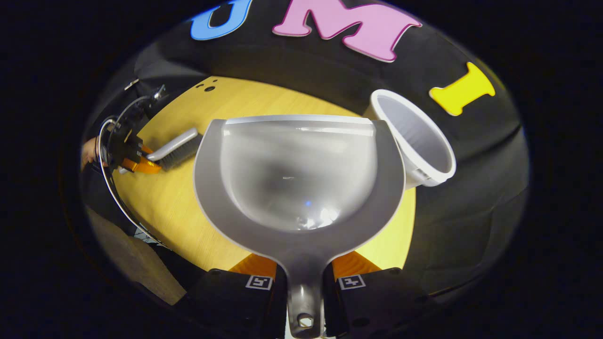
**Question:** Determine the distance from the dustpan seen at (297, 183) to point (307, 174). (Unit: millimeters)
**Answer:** I'd say 16 millimeters.

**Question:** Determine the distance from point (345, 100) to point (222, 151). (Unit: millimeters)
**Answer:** I'd say 507 millimeters.

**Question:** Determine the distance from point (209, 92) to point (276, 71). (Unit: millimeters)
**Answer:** I'd say 309 millimeters.

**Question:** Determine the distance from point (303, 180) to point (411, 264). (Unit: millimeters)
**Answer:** I'd say 473 millimeters.

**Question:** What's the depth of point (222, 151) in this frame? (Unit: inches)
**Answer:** Its depth is about 6.0 inches.

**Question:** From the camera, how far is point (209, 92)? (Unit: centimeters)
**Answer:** 47.2 centimeters or so.

